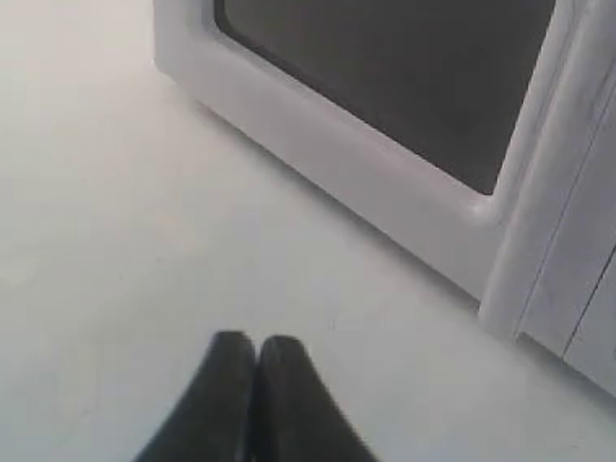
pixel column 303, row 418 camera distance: 0.09 m.
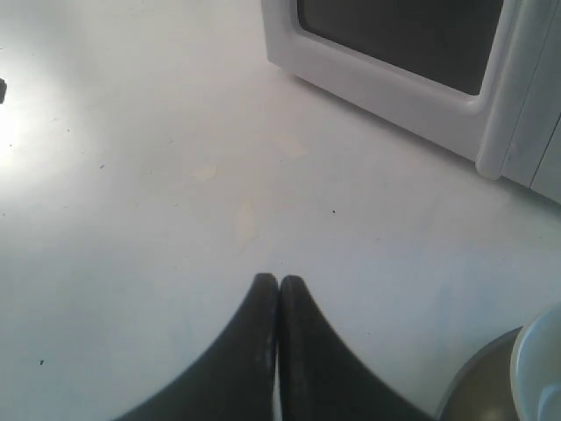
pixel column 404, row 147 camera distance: 0.45 m.
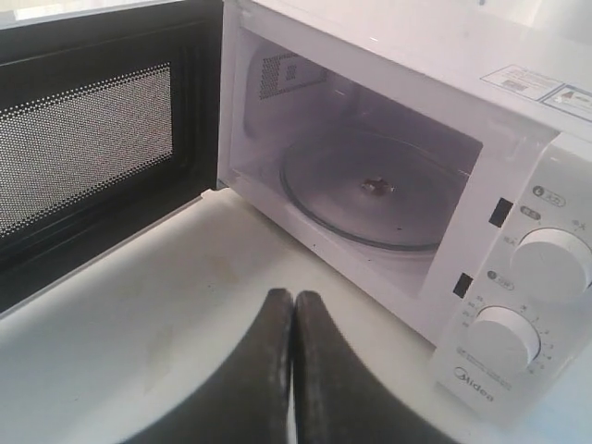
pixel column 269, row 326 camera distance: 0.10 m.
